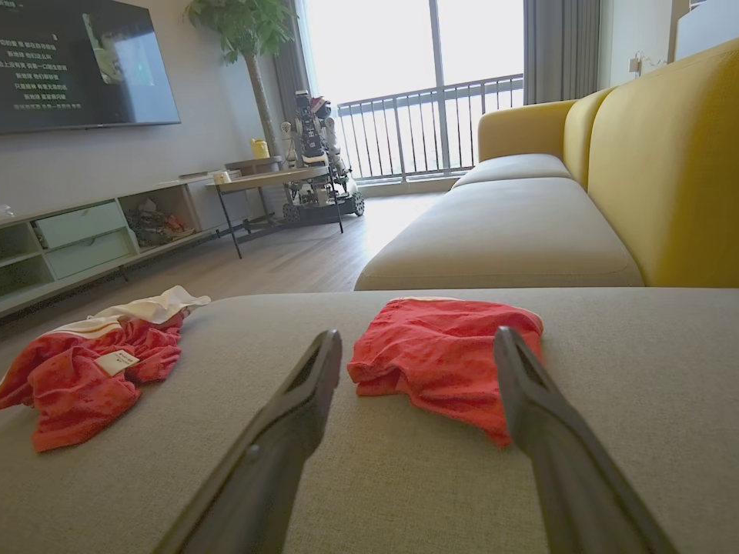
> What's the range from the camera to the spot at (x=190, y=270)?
244.5 cm.
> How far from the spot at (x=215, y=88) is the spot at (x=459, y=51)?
214.1 cm.
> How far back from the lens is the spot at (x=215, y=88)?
311.2 cm.
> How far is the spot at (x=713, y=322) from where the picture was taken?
34.1 cm.
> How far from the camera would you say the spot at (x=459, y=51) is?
343.3 cm.
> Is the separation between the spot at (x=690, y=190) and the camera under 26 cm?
Nope.
